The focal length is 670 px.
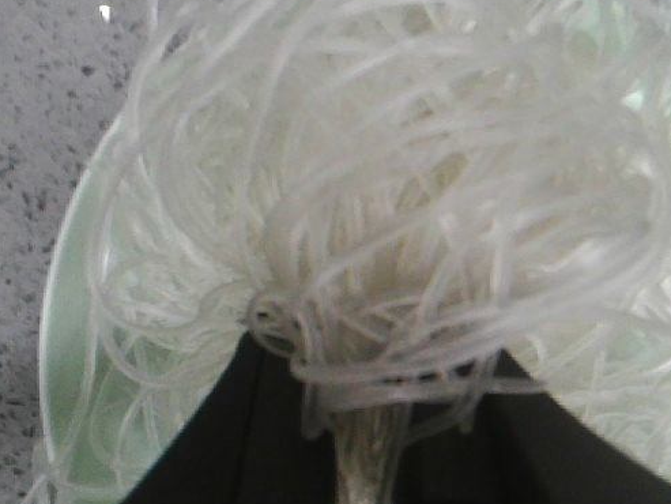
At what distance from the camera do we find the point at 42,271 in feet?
0.563

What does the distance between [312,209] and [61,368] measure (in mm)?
72

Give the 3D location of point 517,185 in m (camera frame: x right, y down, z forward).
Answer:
(0.030, -0.011, 0.108)

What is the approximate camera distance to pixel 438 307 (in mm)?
103

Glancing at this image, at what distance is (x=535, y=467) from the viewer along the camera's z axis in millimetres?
73

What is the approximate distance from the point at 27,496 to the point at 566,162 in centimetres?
14.2

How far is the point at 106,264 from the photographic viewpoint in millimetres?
149

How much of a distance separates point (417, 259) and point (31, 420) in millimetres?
112

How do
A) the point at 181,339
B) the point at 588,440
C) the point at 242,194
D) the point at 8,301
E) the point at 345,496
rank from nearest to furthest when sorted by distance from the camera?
the point at 588,440 → the point at 345,496 → the point at 242,194 → the point at 181,339 → the point at 8,301

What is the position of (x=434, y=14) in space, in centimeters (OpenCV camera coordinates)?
(1.9, -4.5, 12.3)

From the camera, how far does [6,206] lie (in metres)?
0.174

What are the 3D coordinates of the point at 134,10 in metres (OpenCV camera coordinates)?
(-0.055, -0.066, 0.181)

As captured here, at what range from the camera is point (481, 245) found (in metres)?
0.105

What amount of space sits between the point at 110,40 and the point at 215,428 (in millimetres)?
132

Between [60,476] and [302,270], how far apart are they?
0.074 metres

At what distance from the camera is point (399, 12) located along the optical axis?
0.398ft

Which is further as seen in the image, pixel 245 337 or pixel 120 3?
pixel 120 3

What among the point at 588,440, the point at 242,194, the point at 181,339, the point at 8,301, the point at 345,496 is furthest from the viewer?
the point at 8,301

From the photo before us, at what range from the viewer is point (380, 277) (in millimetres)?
105

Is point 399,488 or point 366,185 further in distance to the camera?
point 366,185

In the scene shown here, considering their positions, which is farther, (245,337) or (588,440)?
(245,337)

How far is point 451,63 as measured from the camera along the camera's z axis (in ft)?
0.382
